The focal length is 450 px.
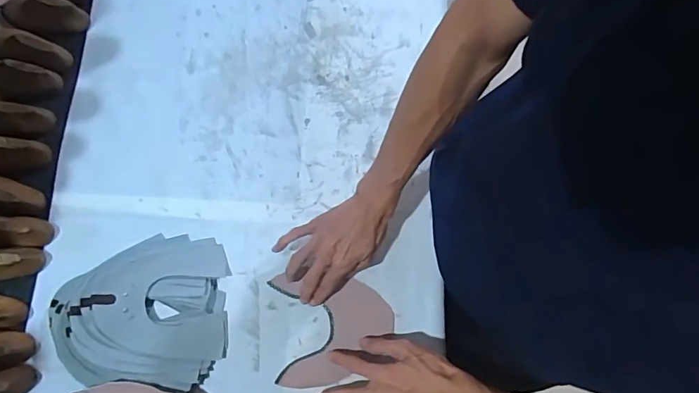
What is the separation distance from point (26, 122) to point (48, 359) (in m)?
0.341

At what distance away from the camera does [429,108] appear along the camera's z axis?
458 millimetres

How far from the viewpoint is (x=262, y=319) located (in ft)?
2.047

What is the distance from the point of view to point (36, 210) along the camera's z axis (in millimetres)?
632

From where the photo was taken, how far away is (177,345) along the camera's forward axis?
0.585m

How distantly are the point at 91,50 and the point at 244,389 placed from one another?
1.872 feet

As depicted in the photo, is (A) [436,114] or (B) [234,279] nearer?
(A) [436,114]

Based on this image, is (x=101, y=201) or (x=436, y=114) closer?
(x=436, y=114)

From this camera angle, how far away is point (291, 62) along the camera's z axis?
2.334 ft

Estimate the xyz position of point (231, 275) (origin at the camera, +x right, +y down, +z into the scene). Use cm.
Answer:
(-16.8, 11.3, 63.4)

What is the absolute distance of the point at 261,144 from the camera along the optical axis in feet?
2.235

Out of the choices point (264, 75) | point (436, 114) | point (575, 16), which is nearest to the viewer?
point (575, 16)

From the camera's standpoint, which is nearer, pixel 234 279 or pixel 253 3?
pixel 234 279

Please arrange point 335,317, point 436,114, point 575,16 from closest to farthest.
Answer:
point 575,16 < point 436,114 < point 335,317

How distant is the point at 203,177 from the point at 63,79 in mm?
272

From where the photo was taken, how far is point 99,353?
0.545m

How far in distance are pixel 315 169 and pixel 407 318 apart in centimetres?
25.4

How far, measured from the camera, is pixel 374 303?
63.1 centimetres

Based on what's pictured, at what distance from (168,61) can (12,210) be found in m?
0.315

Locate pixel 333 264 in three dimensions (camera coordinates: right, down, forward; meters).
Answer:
(-0.021, 0.087, 0.572)

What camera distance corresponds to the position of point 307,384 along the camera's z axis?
0.601m

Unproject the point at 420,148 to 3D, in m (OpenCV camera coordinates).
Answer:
(0.077, -0.052, 0.497)

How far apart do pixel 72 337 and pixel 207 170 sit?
28.1cm
